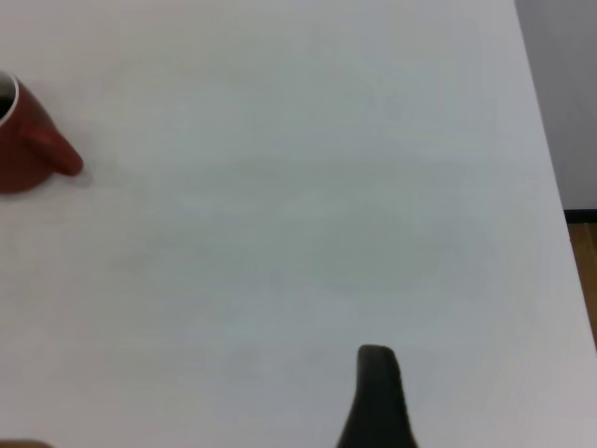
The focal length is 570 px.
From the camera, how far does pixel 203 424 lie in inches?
17.63

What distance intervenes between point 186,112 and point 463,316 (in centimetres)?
33.8

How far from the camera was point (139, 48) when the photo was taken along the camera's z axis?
62.8cm

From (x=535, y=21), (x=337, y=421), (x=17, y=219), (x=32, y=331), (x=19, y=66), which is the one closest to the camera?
(x=337, y=421)

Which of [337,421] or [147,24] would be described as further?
[147,24]

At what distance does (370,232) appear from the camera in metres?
0.526

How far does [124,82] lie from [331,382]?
14.88 inches

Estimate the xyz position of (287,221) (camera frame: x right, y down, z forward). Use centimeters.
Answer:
(-0.5, -0.7, 53.1)

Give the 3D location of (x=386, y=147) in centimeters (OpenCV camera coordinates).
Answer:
(9.4, -8.2, 57.0)

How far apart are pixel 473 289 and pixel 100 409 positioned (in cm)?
32.7

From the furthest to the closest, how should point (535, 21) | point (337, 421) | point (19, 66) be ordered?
point (535, 21) → point (19, 66) → point (337, 421)

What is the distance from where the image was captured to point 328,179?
0.552 m

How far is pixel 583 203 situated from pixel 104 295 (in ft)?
4.085

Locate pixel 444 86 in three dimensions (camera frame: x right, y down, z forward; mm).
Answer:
(160, -151, 606)

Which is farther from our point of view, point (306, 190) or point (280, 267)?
point (306, 190)

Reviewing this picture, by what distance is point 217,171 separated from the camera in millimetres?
556

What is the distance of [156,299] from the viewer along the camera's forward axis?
496 millimetres

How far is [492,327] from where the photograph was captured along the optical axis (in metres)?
0.485

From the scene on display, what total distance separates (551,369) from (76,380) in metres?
0.387

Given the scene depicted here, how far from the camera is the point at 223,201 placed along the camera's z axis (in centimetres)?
54.0

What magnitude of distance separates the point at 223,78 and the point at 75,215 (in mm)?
210

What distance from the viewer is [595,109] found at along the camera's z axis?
1035 millimetres
